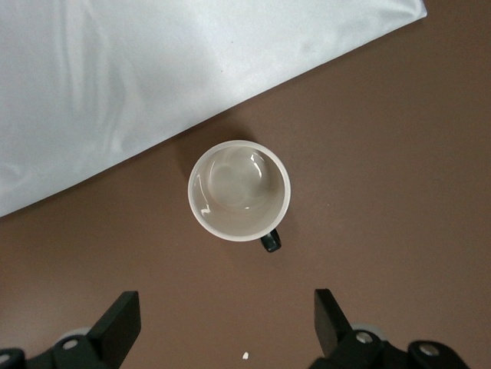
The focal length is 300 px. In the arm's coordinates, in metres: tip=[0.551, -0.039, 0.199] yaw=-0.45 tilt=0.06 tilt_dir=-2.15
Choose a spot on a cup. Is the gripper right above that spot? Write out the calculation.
Cup: at (239, 190)
Where the gripper would land: (238, 205)
Gap right in the image: about 0.002 m
Gap up in the image: about 0.018 m
Image right, in the arm's axes = (cos(yaw), sin(yaw)) = (cos(-0.45), sin(-0.45)) = (0.900, -0.435)
Image up, in the arm's axes = (-sin(yaw), cos(yaw)) = (0.435, 0.900)
Move = gap right * image right + gap up * image up = 0.002 * (0.900, -0.435) + 0.018 * (0.435, 0.900) = (0.010, 0.015) m
Goal = tip + move = (0.551, -0.039) + (0.010, 0.015) = (0.561, -0.024) m
Distance to move = sqrt(0.010^2 + 0.015^2) = 0.018 m
Lined up (within 0.02 m)? 0.018 < 0.02, so yes
